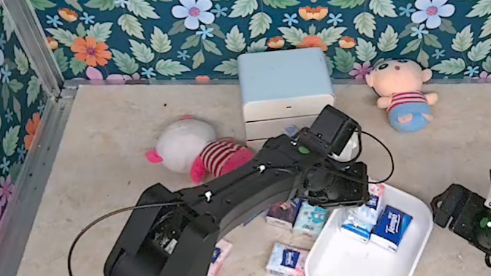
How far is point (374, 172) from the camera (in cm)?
107.7
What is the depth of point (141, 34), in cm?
116.2
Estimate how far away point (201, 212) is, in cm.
55.9
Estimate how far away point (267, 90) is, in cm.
100.0
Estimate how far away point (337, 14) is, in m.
1.13
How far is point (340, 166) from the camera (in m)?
0.83
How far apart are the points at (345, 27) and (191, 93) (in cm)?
37.8
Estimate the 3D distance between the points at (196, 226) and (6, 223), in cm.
69.9
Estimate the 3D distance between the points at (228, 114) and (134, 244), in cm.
62.1
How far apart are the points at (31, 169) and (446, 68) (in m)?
0.95
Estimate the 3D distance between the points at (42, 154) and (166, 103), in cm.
28.5
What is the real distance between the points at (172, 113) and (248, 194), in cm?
61.6
